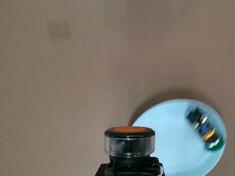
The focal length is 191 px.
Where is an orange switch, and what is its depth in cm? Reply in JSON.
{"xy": [130, 146], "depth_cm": 12.3}
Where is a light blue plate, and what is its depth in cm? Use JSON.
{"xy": [174, 146], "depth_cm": 36.1}
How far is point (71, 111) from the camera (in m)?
0.321
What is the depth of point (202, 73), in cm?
31.4
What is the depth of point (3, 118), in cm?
31.6
